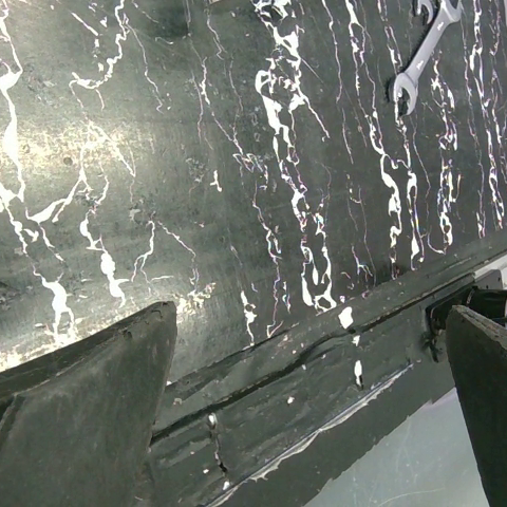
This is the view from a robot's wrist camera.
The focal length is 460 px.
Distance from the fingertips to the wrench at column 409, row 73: 444 mm.
